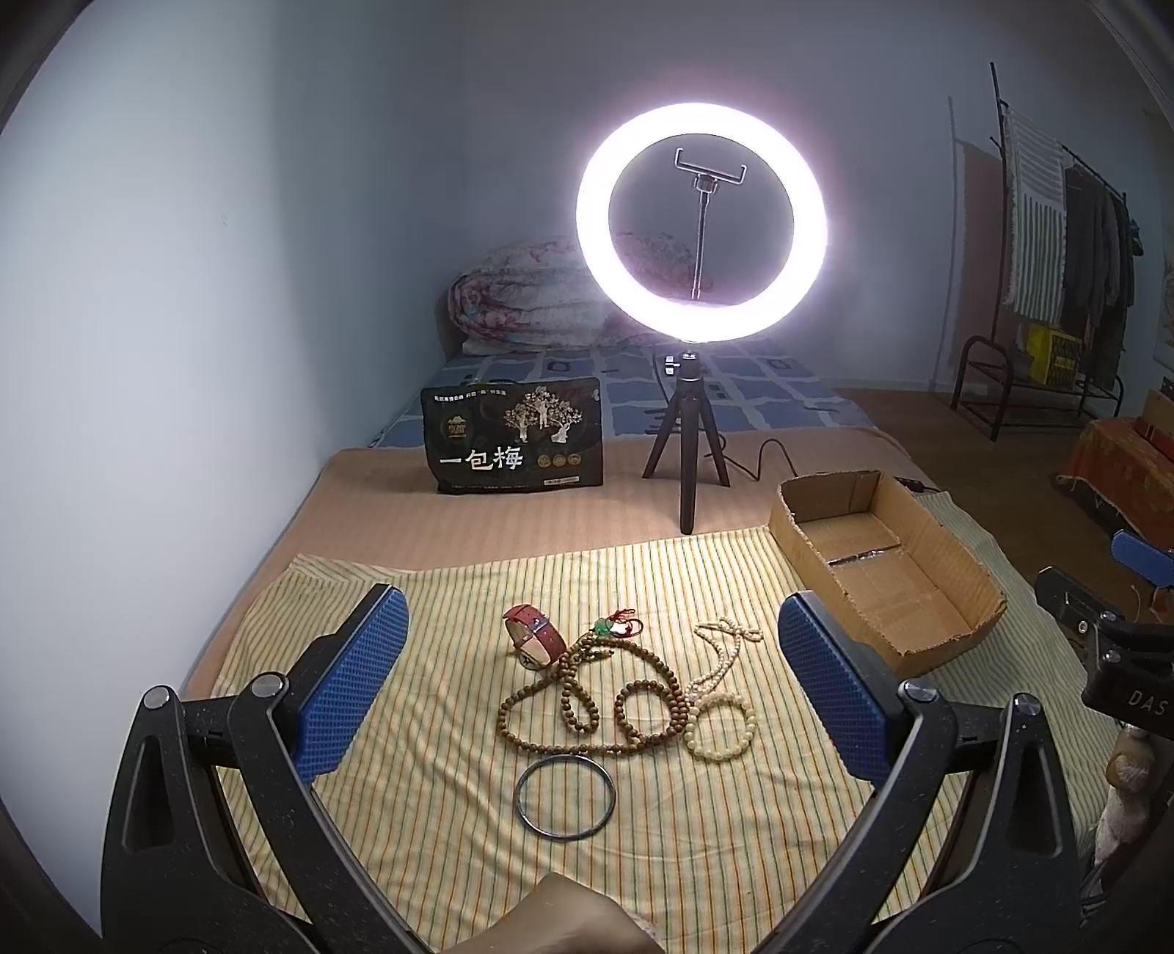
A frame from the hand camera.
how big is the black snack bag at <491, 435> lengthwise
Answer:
0.24 m.
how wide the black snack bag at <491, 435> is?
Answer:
0.15 m.
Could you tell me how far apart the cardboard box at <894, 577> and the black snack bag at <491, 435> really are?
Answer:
0.52 m.
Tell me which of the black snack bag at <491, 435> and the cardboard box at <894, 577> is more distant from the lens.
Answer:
The black snack bag.
